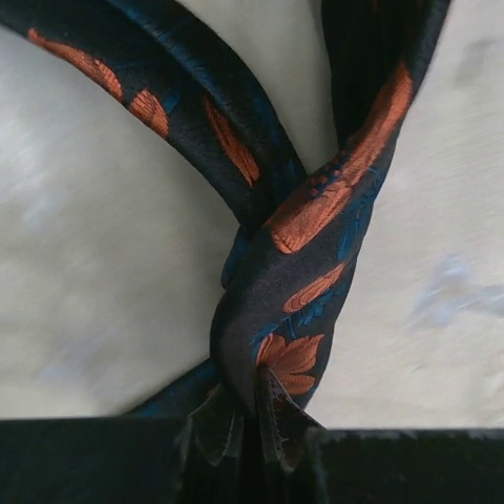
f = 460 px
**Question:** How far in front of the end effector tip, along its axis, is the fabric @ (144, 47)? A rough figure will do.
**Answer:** Around 3 centimeters forward.

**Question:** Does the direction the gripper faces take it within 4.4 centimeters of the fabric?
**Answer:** no

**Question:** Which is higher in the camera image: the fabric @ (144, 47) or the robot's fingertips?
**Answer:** In the camera image, the fabric @ (144, 47) appears higher than the robot's fingertips.

